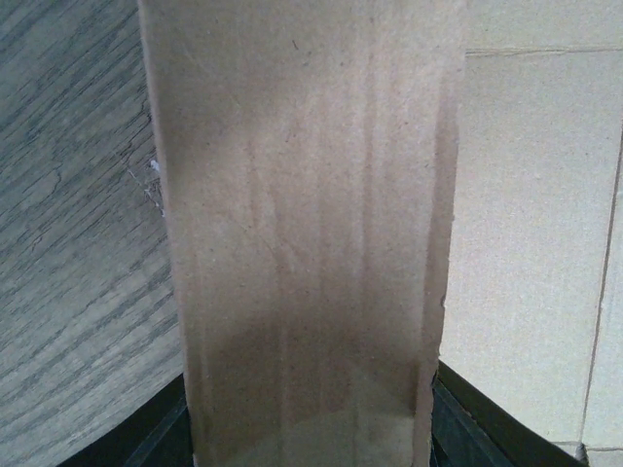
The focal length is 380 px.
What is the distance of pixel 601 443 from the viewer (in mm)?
177

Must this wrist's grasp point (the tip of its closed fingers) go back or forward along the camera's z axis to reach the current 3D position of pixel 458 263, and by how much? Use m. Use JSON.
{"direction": "forward", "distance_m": 0.066}

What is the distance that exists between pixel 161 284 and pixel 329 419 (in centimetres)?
11.4

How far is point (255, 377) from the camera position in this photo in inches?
2.77

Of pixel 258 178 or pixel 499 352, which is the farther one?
pixel 499 352

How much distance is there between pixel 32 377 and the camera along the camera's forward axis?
17.2 centimetres

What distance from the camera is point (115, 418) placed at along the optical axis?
177mm

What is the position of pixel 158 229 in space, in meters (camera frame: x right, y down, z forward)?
(-0.066, -0.003, 0.158)

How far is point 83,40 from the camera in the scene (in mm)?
144

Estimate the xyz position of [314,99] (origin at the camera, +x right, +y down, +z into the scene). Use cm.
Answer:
(0.0, -2.2, 6.1)

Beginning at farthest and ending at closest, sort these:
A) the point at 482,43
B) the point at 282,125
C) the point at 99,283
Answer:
the point at 99,283, the point at 482,43, the point at 282,125

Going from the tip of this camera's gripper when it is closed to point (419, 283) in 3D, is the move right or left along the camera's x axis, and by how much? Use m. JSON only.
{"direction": "right", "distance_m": 0.018}

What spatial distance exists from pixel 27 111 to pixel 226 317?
0.468 feet

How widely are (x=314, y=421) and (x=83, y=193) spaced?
137mm

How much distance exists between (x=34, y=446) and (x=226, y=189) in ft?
0.65

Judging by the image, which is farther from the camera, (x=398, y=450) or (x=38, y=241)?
(x=38, y=241)

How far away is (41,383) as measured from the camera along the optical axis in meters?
0.17

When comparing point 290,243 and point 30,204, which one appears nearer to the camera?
point 290,243

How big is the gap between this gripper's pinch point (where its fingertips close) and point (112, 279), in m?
0.11

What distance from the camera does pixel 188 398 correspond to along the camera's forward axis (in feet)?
0.23

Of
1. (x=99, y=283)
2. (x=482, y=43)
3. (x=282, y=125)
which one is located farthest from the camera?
(x=99, y=283)

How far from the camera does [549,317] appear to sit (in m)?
0.17

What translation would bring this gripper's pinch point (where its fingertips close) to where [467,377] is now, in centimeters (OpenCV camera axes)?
(6.8, 2.9, 7.6)

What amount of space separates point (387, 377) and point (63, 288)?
0.503 ft

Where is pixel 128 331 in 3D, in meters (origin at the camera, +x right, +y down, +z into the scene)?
(-0.083, 0.042, 0.168)

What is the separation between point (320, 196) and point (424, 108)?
0.88 inches

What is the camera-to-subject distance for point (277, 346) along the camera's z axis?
0.228 ft
